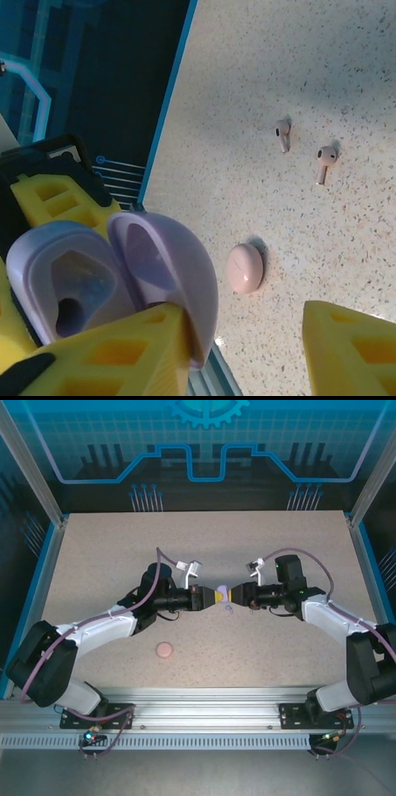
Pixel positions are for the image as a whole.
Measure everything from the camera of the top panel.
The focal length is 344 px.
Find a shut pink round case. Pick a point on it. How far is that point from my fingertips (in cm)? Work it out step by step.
Where the fingertips would meet: pixel (247, 316), depth ~ 9.3 cm
Shut pink round case: pixel (246, 267), depth ~ 32.8 cm
Ahead = object depth - fingertip depth = 32.8 - 9.3 = 23.5 cm
Right of the fingertips ~ 0.2 cm
Down from the fingertips ~ 4.0 cm
Distance = sqrt(ahead**2 + right**2 + down**2) = sqrt(23.5**2 + 0.2**2 + 4.0**2) = 23.8 cm
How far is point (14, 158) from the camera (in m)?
0.140
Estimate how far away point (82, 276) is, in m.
0.081
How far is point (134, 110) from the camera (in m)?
0.719
